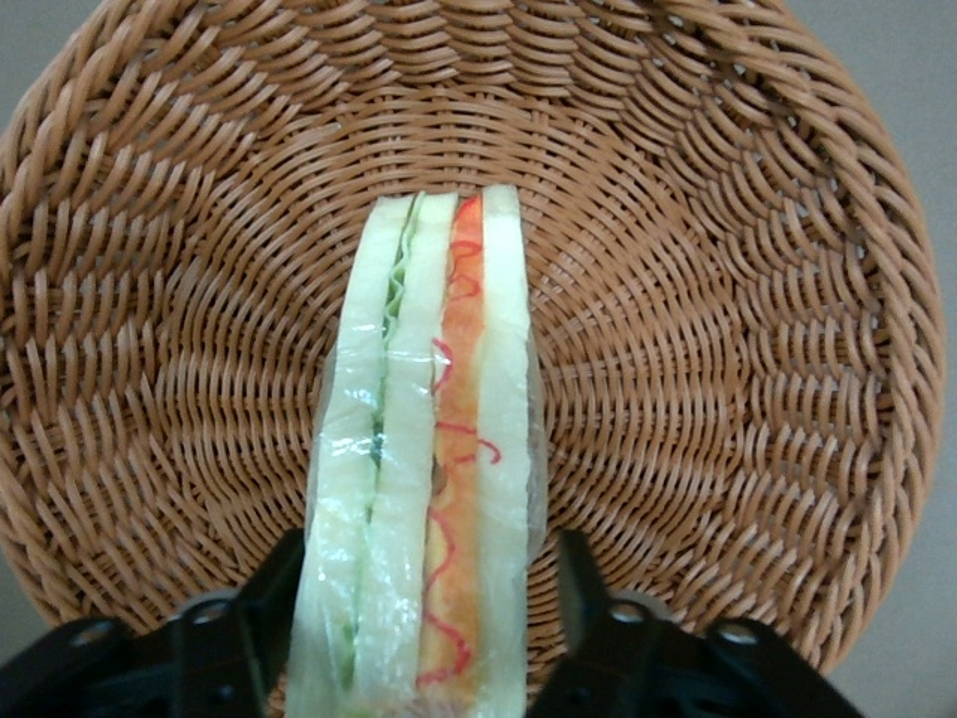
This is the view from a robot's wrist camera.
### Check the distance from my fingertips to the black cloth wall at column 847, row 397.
No black cloth wall in view

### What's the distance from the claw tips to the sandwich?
Approximately 0.043 m

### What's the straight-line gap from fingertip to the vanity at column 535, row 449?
Not found

